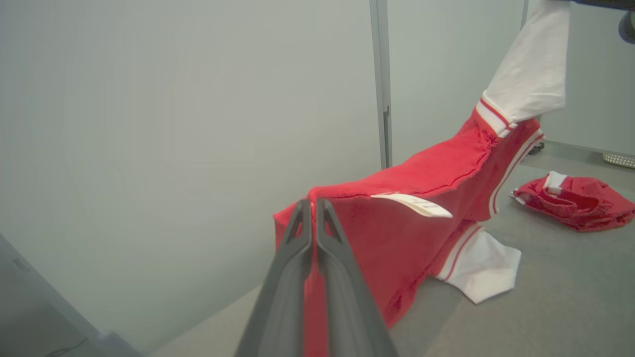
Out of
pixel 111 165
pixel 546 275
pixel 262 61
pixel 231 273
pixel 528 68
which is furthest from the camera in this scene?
pixel 231 273

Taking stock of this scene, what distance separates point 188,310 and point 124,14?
25.38 inches

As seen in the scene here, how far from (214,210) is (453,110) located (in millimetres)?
1004

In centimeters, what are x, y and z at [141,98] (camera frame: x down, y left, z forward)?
(-12.7, 29.3, 40.8)

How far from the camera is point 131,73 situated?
0.39m

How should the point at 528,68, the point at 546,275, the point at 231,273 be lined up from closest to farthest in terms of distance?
the point at 528,68, the point at 546,275, the point at 231,273

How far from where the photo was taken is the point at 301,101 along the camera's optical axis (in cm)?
61.2

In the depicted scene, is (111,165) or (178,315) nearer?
(111,165)

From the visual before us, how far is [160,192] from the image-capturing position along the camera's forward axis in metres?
0.48

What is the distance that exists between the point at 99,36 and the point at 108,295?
48.1 cm

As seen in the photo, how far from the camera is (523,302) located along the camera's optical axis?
0.31 metres

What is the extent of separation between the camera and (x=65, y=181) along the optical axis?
37.9 centimetres

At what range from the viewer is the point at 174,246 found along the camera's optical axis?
536mm

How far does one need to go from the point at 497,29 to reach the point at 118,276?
60.65 inches

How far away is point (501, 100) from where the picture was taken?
23.9cm

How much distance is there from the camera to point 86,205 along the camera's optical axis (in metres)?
0.41

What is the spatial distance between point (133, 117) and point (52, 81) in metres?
0.11

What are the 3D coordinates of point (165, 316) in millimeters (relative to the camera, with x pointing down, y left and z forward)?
(347, 361, 583)

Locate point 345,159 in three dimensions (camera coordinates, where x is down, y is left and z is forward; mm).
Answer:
(-44, -95, 773)

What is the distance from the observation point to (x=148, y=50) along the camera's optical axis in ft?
1.28

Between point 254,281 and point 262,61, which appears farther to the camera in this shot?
point 254,281

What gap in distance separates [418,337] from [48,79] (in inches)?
24.12

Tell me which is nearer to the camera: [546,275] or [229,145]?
[546,275]
